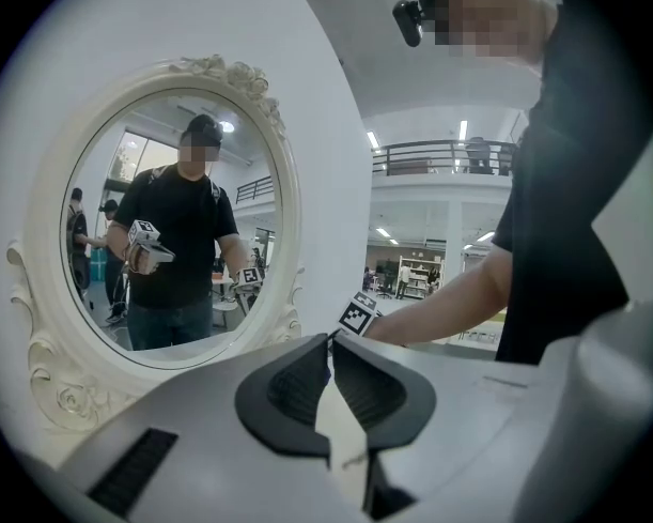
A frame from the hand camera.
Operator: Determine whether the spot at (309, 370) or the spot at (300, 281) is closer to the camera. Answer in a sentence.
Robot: That's the spot at (309, 370).
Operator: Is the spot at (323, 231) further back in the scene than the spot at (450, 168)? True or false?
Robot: false
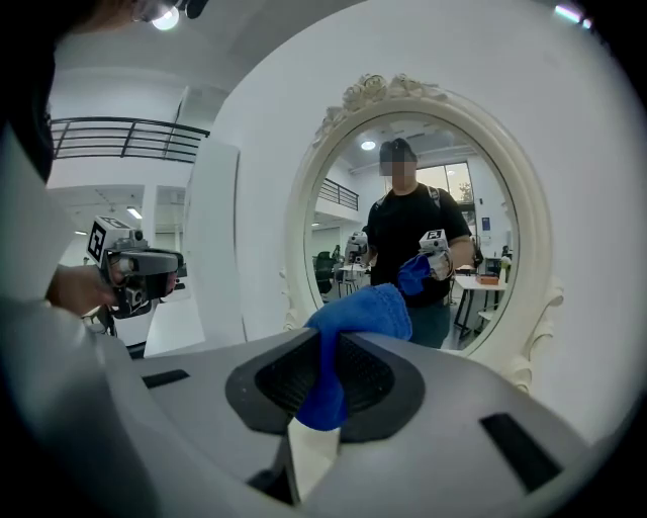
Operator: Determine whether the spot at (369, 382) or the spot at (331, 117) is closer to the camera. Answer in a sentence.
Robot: That's the spot at (369, 382).
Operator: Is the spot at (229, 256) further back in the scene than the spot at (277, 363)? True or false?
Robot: true
